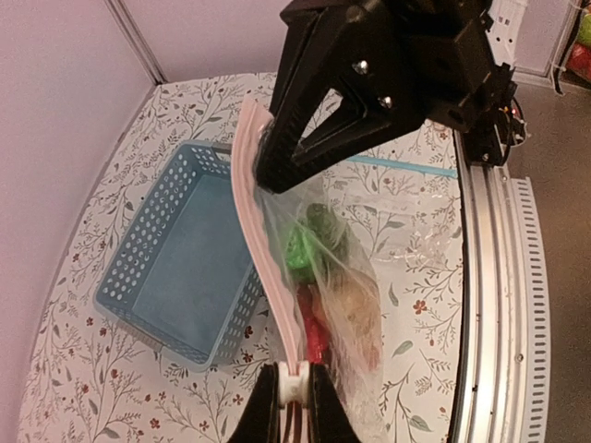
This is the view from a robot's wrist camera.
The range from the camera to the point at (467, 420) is 0.285m.
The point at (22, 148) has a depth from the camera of 0.431m.
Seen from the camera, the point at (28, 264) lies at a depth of 0.456m.
